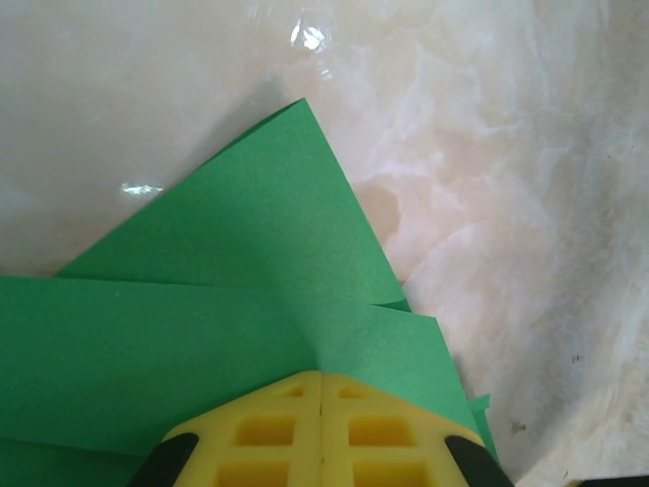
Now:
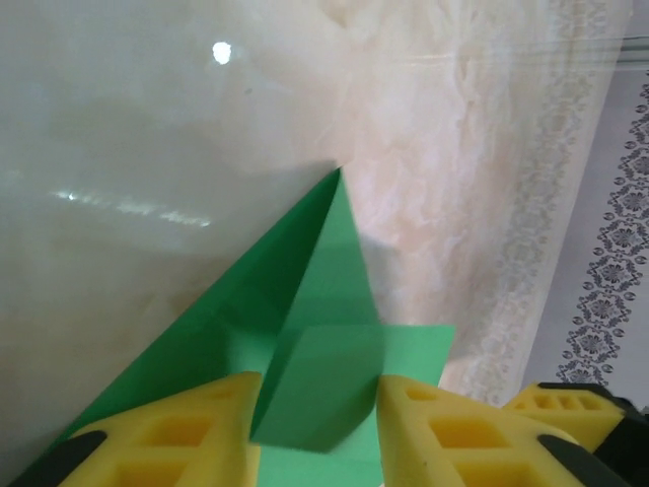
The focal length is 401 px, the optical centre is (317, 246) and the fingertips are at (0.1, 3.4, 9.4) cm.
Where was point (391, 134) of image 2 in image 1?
[389, 2]
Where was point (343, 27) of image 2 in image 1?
out of view
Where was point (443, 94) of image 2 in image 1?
out of view
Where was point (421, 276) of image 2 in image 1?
[502, 208]
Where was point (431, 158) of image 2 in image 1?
[481, 35]
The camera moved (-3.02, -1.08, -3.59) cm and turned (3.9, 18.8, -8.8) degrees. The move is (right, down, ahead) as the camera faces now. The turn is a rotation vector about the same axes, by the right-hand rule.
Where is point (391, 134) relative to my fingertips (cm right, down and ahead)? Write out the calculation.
Match in image 1: (389, 2)
Lens distortion: small
Without the rotation = (389, 2) rotated by (-3.9, -18.8, 8.8) degrees = (289, 45)
Parallax in x = 289 − 391 = -102 px
Pixels from centre = 289 − 317 = -28 px
Depth = (focal length × move right − pixels from centre × move ahead) / parallax = (401 × (-3.02) − (-28) × (-3.59)) / (-102) = (-1211.02 − 100.52) / (-102) = -1311.54 / (-102) = 12.9 cm
Right of the camera = (x − centre x) × depth / focal length = (391 − 317) × 12.9 / 401 = 2.4 cm
Down from the camera = (y − centre y) × depth / focal length = (134 − 246) × 12.9 / 401 = -3.6 cm
From the fingertips = (right, down, depth) − fingertips = (2.4, -3.6, 12.9) − (0.1, 3.4, 9.4) = (2.3, -7.0, 3.5) cm
Between the fingers? no
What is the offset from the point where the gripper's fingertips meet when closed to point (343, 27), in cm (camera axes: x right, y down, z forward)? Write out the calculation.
Match in image 1: out of view, so can't triangulate
Depth by eye ≈ 9.8 cm
Right of the camera = (x − centre x) × depth / focal length = (343 − 317) × 9.8 / 401 = 0.6 cm
Down from the camera = (y − centre y) × depth / focal length = (27 − 246) × 9.8 / 401 = -5.4 cm
From the fingertips = (right, down, depth) − fingertips = (0.6, -5.4, 9.8) − (0.1, 3.4, 9.4) = (0.5, -8.8, 0.4) cm
Between the fingers? no
